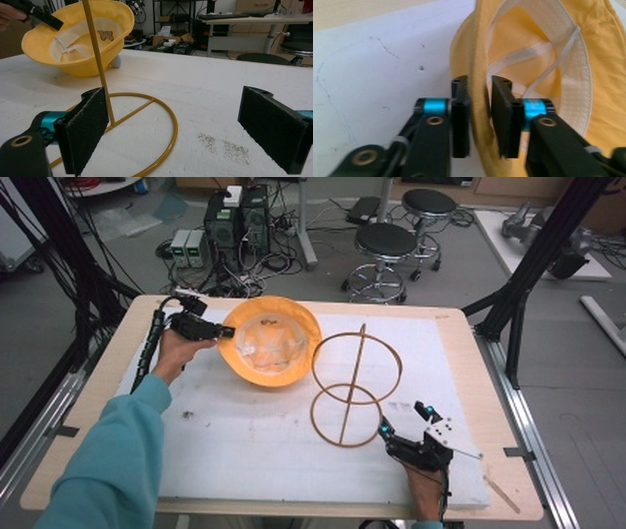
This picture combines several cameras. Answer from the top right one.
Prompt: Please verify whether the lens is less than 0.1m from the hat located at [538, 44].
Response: No.

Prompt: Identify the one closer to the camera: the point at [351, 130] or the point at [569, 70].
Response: The point at [351, 130].

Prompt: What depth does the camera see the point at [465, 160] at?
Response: Around 0.180m.

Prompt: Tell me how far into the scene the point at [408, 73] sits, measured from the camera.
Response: Around 0.203m.

